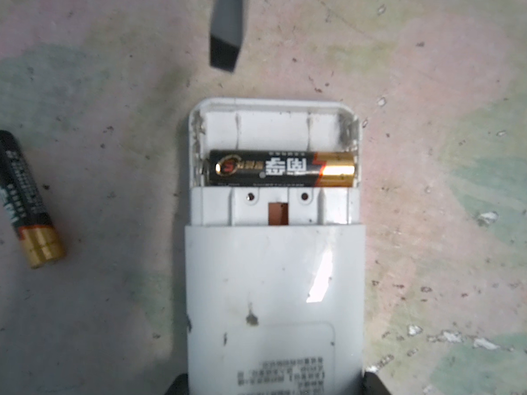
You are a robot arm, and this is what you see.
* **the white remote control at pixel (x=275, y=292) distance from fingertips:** 3.2 cm.
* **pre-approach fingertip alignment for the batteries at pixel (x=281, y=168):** 0.3 cm right and 6.0 cm up.
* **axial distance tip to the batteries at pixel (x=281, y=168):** 2.2 cm.
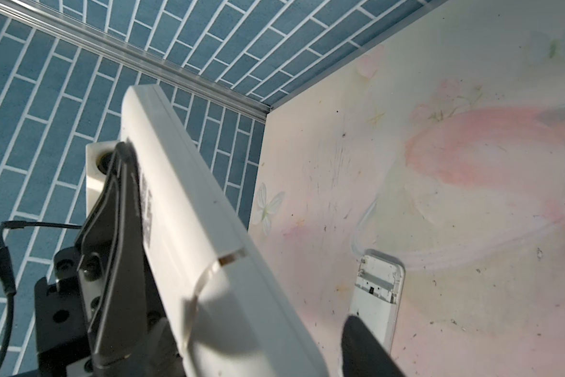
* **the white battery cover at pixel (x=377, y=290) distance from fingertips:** 30.6 cm.
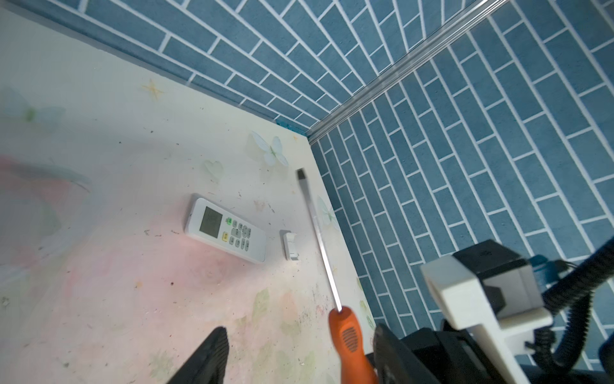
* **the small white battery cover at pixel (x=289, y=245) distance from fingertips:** 34.5 cm.
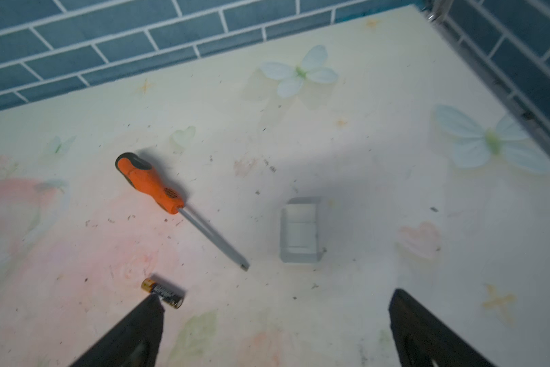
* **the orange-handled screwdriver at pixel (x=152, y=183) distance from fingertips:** 21.5 cm.
